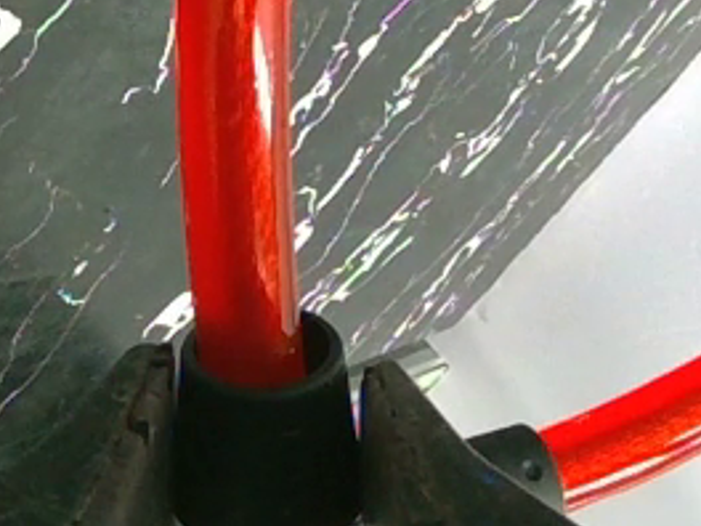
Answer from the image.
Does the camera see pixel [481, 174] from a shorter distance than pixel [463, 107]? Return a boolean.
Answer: False
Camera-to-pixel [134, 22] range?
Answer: About 0.21 m
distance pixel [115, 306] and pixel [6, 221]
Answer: About 0.08 m
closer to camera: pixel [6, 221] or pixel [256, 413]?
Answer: Pixel [256, 413]
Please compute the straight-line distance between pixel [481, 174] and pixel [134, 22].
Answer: About 0.29 m
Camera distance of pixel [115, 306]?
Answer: About 0.30 m
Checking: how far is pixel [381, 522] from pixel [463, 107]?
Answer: About 0.30 m
